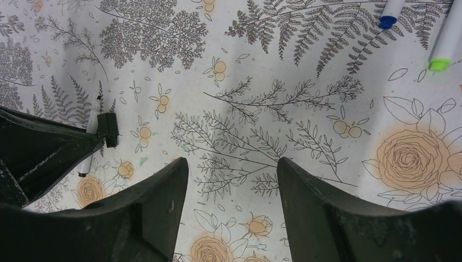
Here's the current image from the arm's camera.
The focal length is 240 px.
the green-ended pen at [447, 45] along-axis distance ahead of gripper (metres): 0.049
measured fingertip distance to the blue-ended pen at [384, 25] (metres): 0.134
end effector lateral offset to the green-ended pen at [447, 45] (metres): right by 0.129
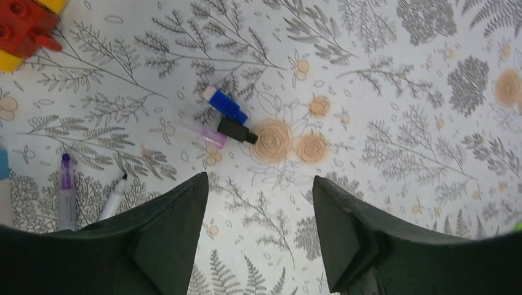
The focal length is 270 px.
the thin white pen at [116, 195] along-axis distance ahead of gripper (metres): 0.022
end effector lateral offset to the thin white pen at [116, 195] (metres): left by 0.110
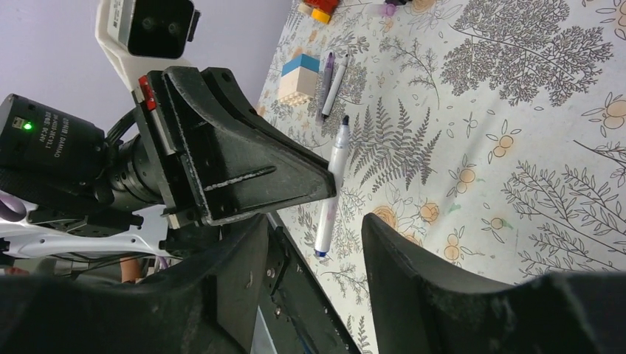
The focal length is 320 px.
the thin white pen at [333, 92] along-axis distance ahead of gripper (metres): 0.277
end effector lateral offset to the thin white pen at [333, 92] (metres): right by 0.023
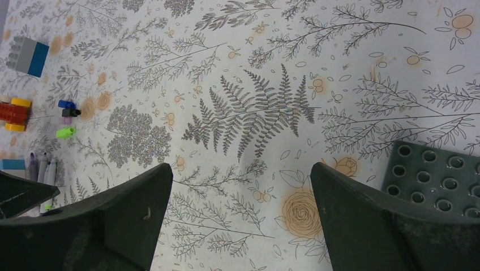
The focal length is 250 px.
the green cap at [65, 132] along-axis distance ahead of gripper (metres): 0.174
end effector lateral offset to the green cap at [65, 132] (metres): left by 0.283
